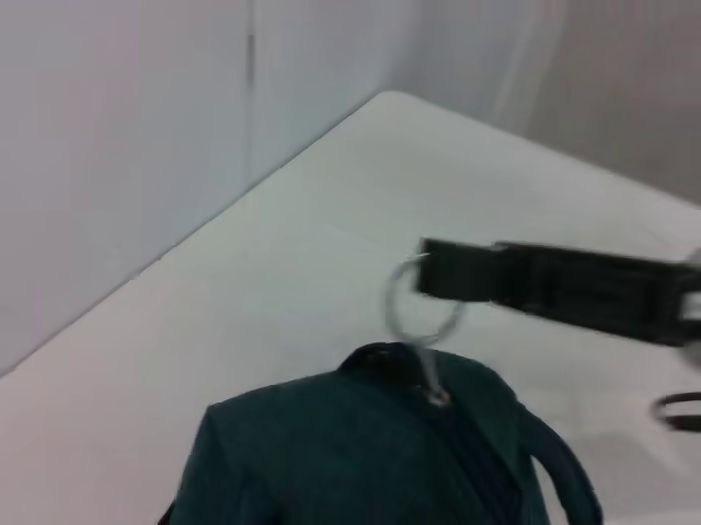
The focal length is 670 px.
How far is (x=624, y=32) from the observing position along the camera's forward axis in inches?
41.24

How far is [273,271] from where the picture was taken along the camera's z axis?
0.525 metres

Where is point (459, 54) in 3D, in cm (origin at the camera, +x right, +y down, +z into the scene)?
(14.9, -27.4, 86.6)

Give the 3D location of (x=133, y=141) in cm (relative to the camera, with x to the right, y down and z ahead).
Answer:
(-13.5, -7.9, 42.9)

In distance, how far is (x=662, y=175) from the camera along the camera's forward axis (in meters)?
1.091

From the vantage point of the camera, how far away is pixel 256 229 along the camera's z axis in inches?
21.92

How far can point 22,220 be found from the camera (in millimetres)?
383

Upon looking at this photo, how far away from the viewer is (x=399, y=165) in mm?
645

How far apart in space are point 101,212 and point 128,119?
0.212 ft

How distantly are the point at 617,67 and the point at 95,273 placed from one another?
0.915m

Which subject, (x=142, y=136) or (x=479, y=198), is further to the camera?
(x=479, y=198)

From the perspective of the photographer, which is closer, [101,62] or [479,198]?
[101,62]

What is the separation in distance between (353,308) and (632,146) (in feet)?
2.553

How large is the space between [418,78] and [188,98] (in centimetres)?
40.9

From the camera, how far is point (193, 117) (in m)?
0.469

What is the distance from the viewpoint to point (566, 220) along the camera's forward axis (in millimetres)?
617

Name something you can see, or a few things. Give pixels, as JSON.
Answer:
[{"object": "metal zip ring", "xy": [416, 312]}]
